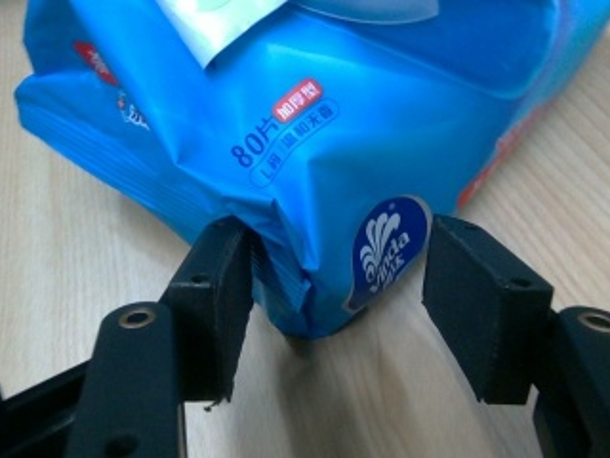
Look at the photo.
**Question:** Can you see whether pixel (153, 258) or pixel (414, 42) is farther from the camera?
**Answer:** pixel (153, 258)

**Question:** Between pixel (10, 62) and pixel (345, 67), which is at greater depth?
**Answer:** pixel (10, 62)

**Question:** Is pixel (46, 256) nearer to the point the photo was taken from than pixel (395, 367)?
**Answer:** No.

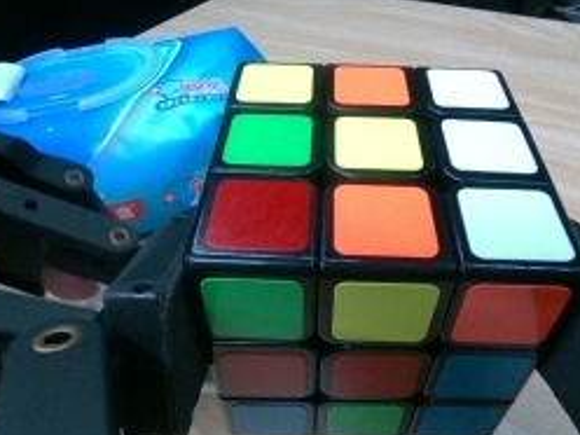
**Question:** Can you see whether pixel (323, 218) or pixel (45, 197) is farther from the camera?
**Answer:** pixel (45, 197)

